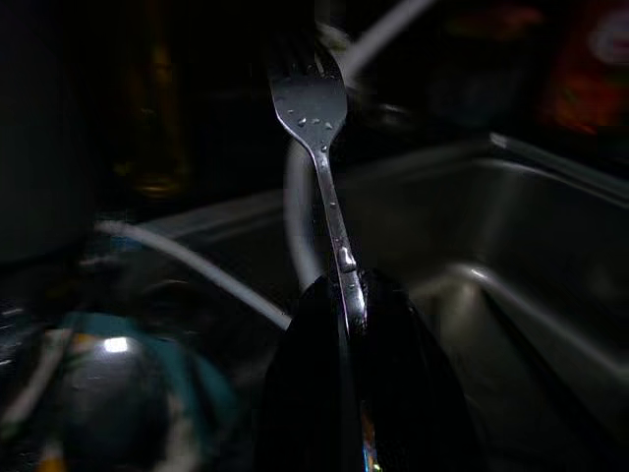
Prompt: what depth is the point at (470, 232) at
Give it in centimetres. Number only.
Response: 57.6

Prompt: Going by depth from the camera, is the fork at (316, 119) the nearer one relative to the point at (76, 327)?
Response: yes

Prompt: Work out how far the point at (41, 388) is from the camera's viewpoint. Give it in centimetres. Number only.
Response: 16.9

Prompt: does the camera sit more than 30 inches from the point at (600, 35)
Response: no

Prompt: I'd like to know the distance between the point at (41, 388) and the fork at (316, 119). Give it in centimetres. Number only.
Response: 16.1

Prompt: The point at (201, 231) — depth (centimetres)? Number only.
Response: 35.7

